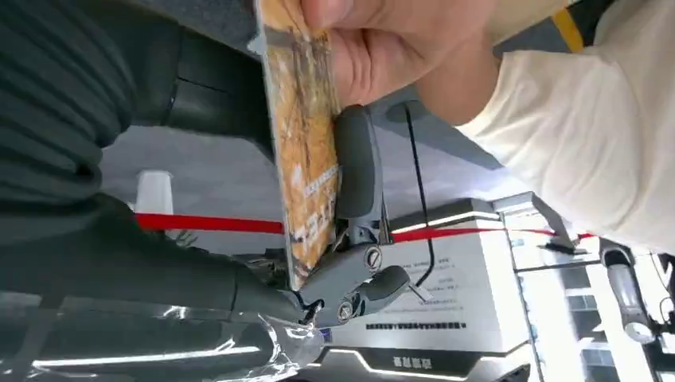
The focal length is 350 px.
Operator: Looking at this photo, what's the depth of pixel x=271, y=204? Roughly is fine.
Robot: Around 3.91 meters.
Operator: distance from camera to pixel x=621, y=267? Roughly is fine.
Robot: Approximately 1.39 meters.
